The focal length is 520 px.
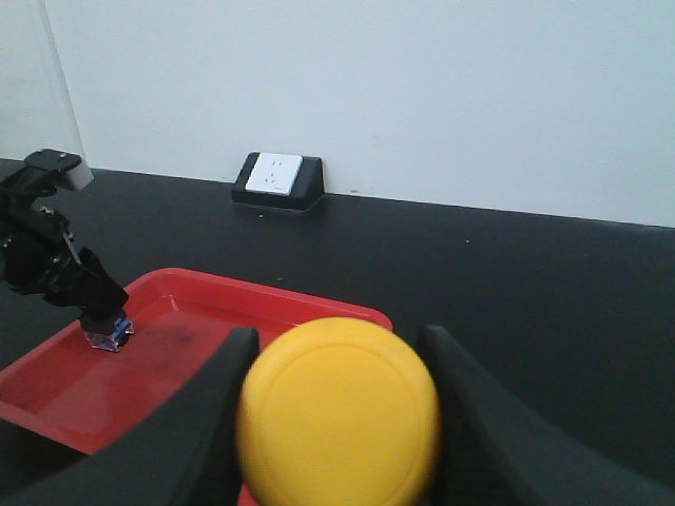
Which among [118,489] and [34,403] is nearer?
[118,489]

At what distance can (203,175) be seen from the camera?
3.501 feet

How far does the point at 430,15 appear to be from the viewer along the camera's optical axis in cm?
77.9

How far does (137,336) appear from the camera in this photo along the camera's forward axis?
597 millimetres

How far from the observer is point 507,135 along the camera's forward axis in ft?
2.681

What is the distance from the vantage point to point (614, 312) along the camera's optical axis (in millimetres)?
608

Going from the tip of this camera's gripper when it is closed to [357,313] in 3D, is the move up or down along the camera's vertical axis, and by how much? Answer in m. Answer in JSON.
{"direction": "down", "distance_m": 0.055}

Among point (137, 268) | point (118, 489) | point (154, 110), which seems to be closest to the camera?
point (118, 489)

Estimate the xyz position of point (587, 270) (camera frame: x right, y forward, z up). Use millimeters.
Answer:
(332, 692, -45)

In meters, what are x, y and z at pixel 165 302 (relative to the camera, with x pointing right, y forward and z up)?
(-0.216, 0.659, -0.083)

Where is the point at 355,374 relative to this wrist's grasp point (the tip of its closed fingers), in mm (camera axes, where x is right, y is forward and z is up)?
(4, -23, 4)

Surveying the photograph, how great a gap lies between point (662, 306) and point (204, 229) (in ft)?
2.140

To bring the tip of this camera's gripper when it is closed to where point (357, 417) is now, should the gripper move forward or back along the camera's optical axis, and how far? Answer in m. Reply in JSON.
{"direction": "back", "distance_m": 0.028}

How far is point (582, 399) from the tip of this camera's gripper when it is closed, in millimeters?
453

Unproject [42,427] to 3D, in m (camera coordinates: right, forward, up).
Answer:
(-0.246, 0.440, -0.161)

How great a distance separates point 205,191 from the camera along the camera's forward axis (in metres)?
1.009

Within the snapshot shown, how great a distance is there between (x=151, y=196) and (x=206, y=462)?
0.990m

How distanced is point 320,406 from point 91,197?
103.3cm

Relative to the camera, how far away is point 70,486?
0.201ft

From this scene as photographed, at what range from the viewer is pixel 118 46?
3.283 feet

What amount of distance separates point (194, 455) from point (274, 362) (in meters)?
0.033

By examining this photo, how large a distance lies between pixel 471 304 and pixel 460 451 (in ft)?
1.860

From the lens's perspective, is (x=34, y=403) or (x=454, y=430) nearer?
(x=454, y=430)

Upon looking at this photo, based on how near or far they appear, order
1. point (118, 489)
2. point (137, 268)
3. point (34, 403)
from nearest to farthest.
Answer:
point (118, 489), point (34, 403), point (137, 268)

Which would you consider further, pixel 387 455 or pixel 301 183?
pixel 301 183

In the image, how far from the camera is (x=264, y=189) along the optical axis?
920mm

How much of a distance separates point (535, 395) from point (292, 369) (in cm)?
46.0
